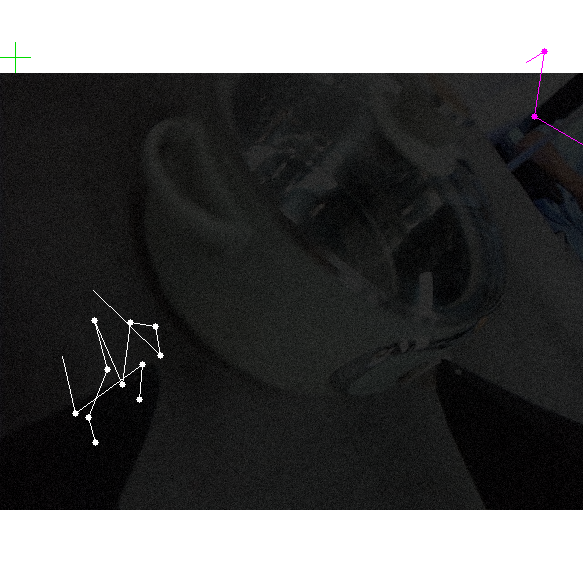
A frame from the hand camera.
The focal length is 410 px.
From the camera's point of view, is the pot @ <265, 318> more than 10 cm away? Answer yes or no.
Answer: Yes.
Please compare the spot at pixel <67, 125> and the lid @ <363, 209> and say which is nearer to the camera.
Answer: spot at pixel <67, 125>
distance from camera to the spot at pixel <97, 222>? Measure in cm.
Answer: 30.4
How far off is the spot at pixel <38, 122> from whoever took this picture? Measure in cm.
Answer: 32.0
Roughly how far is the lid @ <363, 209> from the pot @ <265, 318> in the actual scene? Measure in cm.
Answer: 20.7
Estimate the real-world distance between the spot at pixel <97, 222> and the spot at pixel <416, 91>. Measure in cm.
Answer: 23.3
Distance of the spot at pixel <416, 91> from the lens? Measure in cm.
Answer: 23.1
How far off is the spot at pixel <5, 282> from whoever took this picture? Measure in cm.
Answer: 24.9
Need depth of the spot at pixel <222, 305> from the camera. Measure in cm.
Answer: 23.9
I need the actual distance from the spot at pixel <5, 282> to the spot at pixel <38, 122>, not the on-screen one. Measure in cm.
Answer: 14.7
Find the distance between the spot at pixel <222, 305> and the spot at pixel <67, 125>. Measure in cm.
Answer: 22.3
